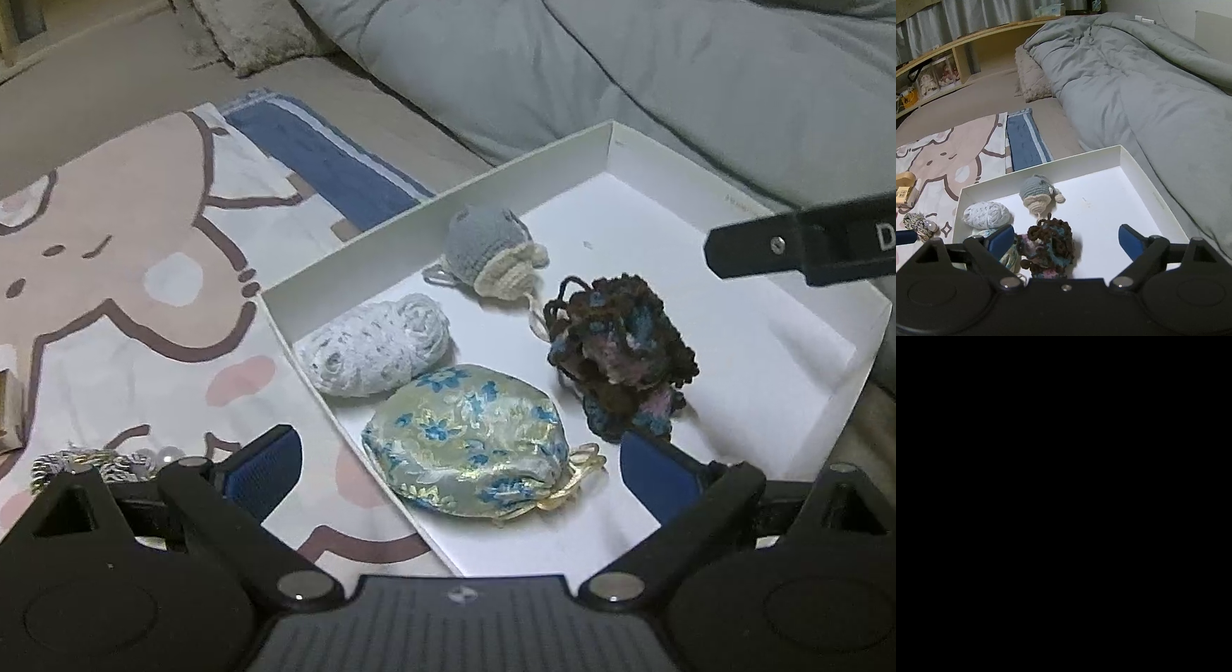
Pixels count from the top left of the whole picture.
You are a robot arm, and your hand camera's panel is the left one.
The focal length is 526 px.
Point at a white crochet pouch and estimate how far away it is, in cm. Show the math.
Position in the image: (377, 346)
Endpoints: (312, 384), (442, 310)
Size in the image = sqrt((442 - 312)^2 + (384 - 310)^2) = 150 px
True size ≈ 7.9 cm
Depth = focal length * true size / size in the image = 526 * 7.9 / 150 = 27.7 cm
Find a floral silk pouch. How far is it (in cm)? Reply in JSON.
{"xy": [469, 446], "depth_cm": 23.3}
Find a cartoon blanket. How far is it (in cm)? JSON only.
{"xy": [95, 246], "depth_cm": 36.9}
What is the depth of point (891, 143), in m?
0.290
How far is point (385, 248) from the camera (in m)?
0.324
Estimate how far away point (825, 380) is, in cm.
29.3
